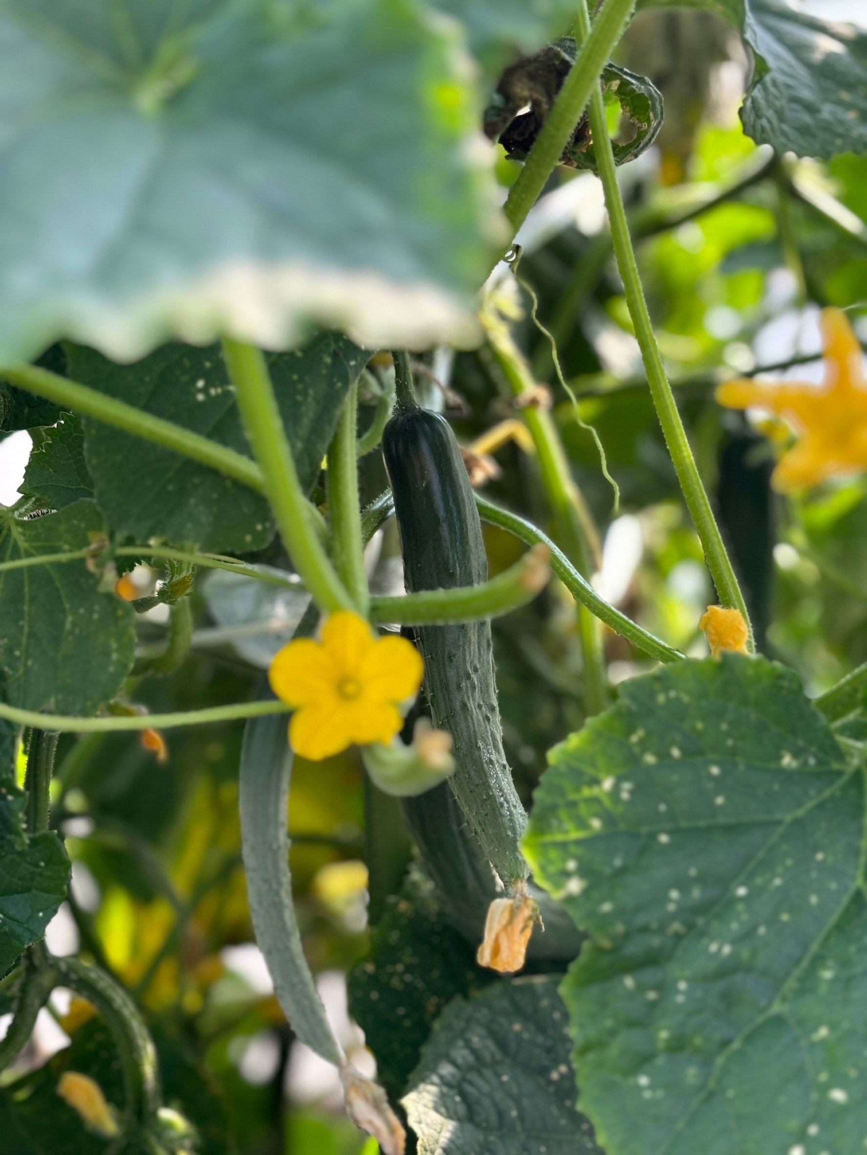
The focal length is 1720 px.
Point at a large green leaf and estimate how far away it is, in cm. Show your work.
Pixel: (213, 414)
Edges: (95, 483), (363, 365)
Size in the image = sqrt((363 - 95)^2 + (483 - 365)^2) = 293 px
Physical size: about 10.6 cm
Depth = focal length * physical size / size in the image = 1720 * 10.6 / 293 = 62.2 cm
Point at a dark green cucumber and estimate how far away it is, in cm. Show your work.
Pixel: (456, 645)
Edges: (410, 405), (508, 887)
Size in the image = sqrt((508 - 410)^2 + (887 - 405)^2) = 492 px
Physical size: about 20.2 cm
Depth = focal length * physical size / size in the image = 1720 * 20.2 / 492 = 70.6 cm
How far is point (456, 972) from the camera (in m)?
0.90
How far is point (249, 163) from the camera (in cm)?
49.0
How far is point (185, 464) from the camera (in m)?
0.63
